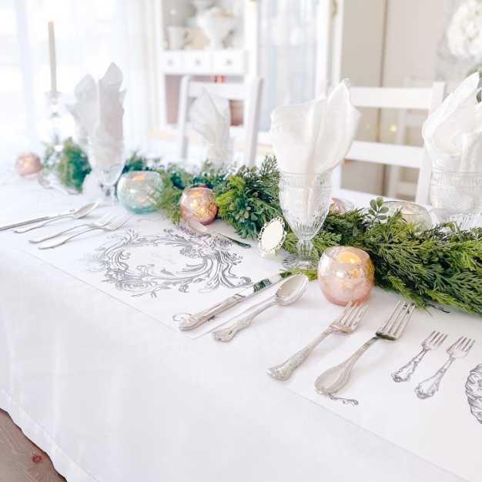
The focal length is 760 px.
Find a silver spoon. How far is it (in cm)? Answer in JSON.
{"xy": [276, 299], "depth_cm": 112.6}
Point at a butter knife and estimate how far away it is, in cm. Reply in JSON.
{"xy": [226, 303], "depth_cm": 111.4}
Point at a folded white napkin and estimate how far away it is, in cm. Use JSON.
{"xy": [314, 132], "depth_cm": 116.0}
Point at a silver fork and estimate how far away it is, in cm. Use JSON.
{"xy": [333, 328], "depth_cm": 104.3}
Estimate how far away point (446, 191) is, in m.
1.228
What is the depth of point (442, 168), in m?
1.245
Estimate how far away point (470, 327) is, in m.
1.070
